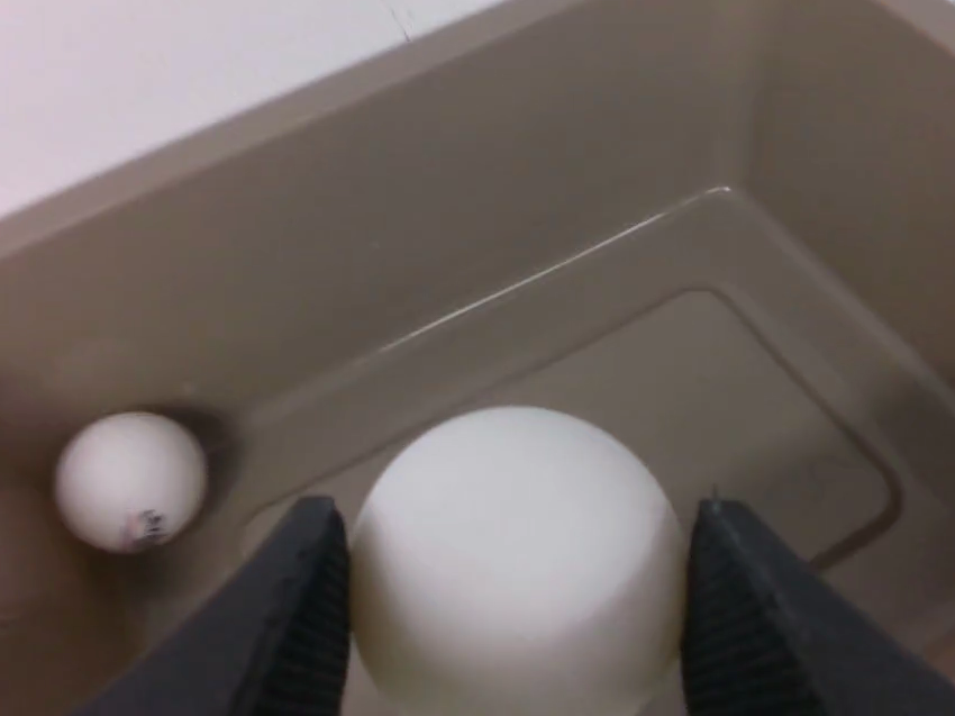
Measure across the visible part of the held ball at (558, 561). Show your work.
True size ≈ 3.7 cm
Edges: (354, 561), (684, 561)
Size in the image = 684 - 354 = 330 px
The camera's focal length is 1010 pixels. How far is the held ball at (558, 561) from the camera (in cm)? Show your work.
Depth = focal length * true size / size in the image = 1010 * 3.7 / 330 = 11.3 cm
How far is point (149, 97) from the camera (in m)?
0.28
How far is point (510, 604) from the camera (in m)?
0.10
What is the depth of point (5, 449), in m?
0.30
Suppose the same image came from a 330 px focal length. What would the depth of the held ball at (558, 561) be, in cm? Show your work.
Depth = focal length * true size / size in the image = 330 * 3.7 / 330 = 3.7 cm
